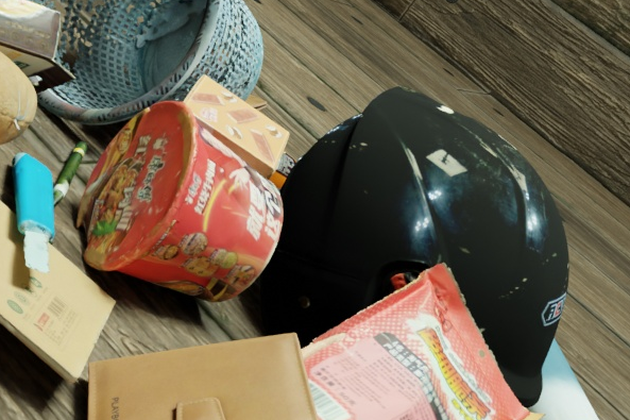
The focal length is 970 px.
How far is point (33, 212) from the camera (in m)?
0.677
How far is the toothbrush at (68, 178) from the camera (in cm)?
78.3
